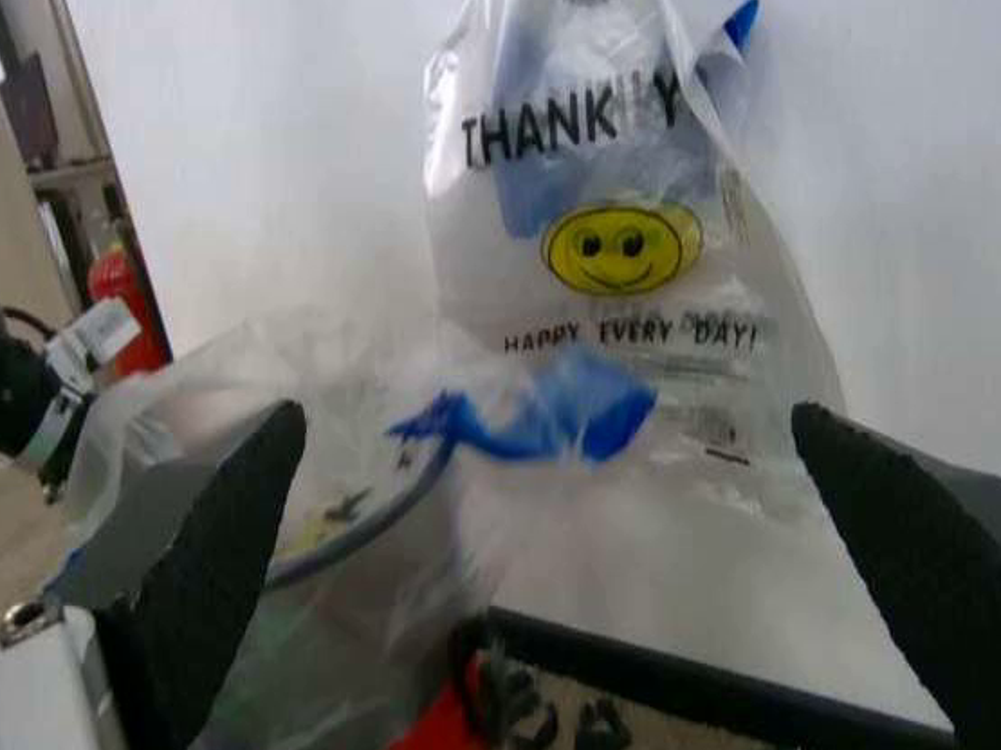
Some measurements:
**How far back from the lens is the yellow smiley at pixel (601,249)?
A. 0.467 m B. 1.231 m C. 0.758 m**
A

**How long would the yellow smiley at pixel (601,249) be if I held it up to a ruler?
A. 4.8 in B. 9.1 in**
A

